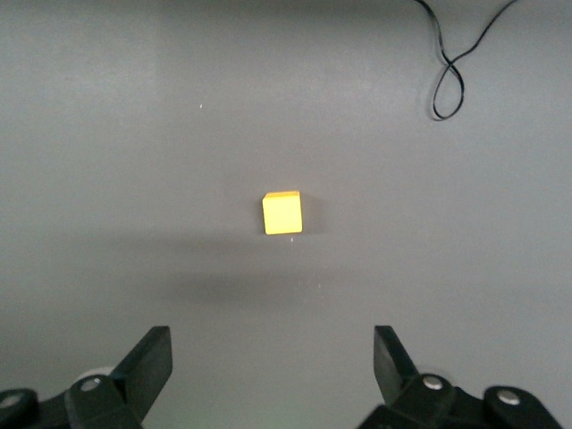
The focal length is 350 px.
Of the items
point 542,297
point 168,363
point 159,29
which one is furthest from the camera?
point 542,297

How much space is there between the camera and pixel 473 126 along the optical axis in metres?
0.49

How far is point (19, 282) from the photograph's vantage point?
1.835 ft

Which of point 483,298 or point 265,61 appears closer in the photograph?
point 265,61

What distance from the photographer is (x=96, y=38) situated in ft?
1.57

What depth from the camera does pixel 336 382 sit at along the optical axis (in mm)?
579

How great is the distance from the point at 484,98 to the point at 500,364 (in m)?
0.42

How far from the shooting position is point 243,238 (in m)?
0.53

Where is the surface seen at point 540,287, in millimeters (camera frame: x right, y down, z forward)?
(392, 111, 533)

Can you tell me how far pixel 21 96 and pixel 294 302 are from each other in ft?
1.67

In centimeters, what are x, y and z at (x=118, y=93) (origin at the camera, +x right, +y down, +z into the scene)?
(-24.4, -17.6, 49.3)

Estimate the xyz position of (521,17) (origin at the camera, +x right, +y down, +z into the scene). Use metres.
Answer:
(0.311, -0.265, 0.457)

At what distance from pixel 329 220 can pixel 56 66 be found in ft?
1.48

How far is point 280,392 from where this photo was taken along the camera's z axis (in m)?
0.59

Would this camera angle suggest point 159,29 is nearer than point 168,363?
No

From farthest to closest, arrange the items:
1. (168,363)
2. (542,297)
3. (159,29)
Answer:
(542,297) > (159,29) > (168,363)

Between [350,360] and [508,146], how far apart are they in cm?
40.8

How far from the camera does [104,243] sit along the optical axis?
0.54 m

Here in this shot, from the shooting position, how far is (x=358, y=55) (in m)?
0.47

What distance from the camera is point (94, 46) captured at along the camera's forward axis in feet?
1.58

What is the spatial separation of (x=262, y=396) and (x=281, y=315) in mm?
155

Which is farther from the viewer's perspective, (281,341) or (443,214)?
(281,341)

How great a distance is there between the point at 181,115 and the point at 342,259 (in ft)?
1.05
